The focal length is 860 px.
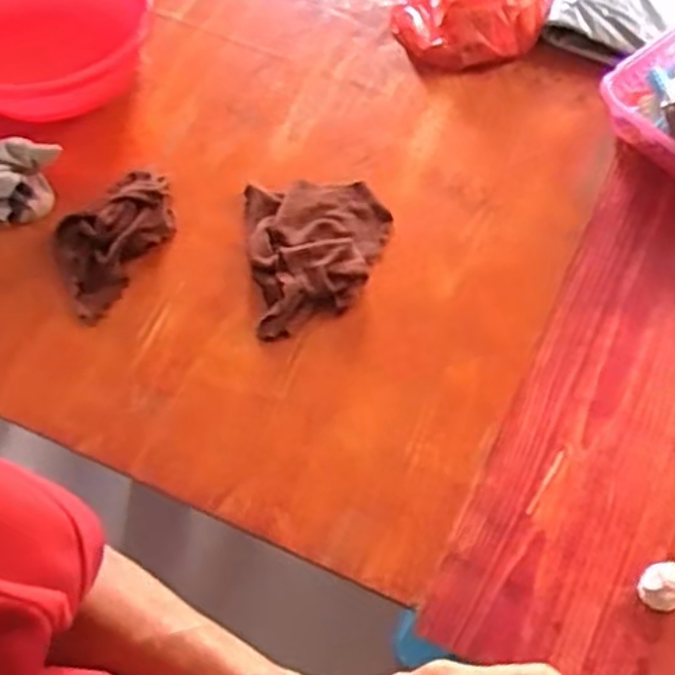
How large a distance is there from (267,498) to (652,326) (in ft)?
1.536

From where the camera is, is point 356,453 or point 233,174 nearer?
point 356,453

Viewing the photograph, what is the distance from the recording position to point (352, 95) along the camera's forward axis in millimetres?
1145

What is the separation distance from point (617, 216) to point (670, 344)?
0.610 feet

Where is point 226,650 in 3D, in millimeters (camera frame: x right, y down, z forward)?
(-50, 141, 398)

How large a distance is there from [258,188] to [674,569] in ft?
2.029

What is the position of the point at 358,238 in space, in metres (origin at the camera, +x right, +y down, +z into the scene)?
(0.025, -0.115, 1.004)

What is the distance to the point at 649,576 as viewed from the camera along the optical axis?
0.800m

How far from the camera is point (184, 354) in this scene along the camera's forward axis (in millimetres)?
953

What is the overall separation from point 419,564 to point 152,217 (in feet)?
1.592

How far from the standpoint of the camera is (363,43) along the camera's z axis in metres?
1.191

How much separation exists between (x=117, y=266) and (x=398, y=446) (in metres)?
0.376

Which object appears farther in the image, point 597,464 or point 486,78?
point 486,78

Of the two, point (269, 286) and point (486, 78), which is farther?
point (486, 78)

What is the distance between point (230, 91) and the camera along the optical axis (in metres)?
1.144

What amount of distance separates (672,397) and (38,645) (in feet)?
2.497

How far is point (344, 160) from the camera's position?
106.7 centimetres

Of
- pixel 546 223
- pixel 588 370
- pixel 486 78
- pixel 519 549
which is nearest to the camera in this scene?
pixel 519 549

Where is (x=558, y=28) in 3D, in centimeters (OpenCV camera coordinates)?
(30.7, -42.9, 117.1)

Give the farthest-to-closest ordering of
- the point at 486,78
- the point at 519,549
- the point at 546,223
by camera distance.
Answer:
the point at 486,78
the point at 546,223
the point at 519,549

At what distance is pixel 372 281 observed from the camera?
3.208ft

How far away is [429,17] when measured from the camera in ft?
3.830

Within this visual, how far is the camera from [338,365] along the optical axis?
937 millimetres
